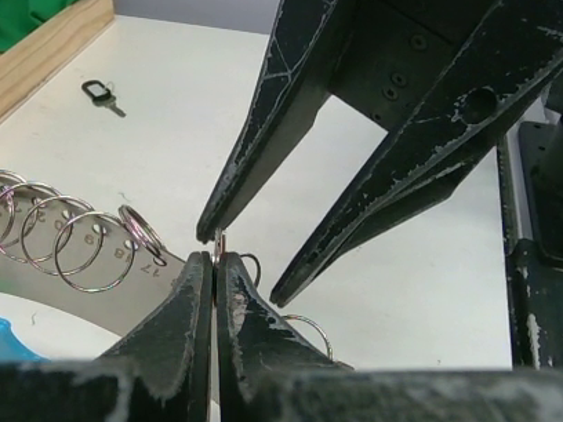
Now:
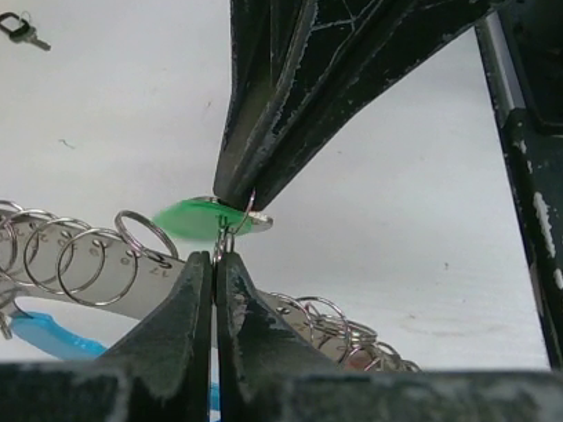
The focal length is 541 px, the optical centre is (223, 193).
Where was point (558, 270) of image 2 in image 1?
hidden
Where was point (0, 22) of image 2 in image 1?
[87, 87]
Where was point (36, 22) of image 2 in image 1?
[117, 93]
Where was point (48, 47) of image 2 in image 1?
[124, 115]
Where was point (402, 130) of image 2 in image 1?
[418, 239]
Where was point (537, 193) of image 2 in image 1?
[531, 315]
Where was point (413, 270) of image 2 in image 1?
[408, 360]
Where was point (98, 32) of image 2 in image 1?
[168, 110]
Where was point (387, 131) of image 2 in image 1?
[404, 237]
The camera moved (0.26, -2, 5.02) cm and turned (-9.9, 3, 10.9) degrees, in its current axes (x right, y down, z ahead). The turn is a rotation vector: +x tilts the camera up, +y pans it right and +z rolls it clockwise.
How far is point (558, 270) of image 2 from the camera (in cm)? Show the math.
In image 1: hidden, so can't triangulate
Estimated depth: about 29.3 cm
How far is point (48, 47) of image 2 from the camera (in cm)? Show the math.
In image 1: (124, 115)
Lens distortion: small
Without the rotation = (124, 115) rotated by (9.9, -3, -10.9) degrees = (67, 40)
Shift in x = 67 - 48 = 19 px
Pixels from centre = 67 - 223 = -156 px
Depth = (focal length * move right - pixels from centre * move ahead) / shift = (541 * 0.26 - (-156) * 5.02) / 19 = (140.66 - (-783.12)) / 19 = 923.78 / 19 = 48.6 cm
